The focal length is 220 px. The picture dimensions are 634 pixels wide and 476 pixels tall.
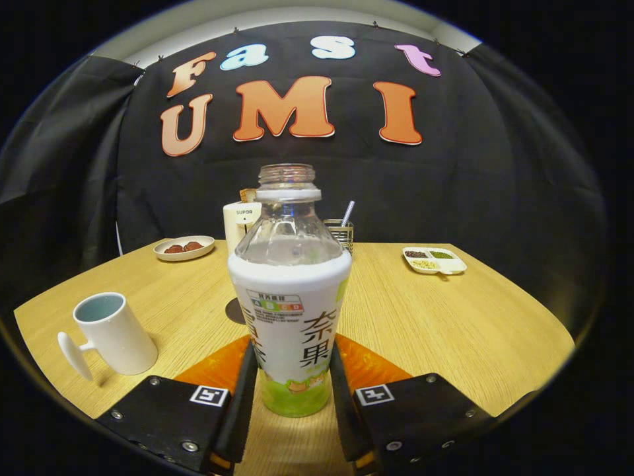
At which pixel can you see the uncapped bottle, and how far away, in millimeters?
[288, 311], 80 millimeters

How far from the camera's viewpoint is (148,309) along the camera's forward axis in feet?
0.793

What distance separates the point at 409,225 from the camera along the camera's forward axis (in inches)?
26.05

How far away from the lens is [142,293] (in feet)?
0.948

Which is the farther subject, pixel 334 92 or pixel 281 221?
pixel 334 92

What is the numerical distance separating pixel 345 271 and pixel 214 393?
0.082 m

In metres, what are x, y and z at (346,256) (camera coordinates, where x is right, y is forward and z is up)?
(0.013, 0.092, -0.009)

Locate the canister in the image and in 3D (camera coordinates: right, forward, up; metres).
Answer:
[241,225], at (-0.155, 0.428, 0.030)

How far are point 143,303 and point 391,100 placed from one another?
898mm

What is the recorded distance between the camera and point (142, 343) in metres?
0.135

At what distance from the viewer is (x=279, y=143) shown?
0.625 metres

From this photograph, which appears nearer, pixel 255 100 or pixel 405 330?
pixel 405 330

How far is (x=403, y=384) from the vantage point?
67 millimetres

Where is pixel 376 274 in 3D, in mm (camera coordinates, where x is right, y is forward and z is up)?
(110, 384, -75)

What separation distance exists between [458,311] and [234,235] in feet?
1.449

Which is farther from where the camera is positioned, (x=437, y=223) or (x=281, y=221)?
(x=437, y=223)

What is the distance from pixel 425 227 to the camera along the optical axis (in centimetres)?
65.8

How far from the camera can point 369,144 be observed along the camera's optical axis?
60.2 centimetres

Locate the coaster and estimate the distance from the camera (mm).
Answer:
[235,311], 268 mm

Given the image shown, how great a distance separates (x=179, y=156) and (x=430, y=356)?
980 millimetres
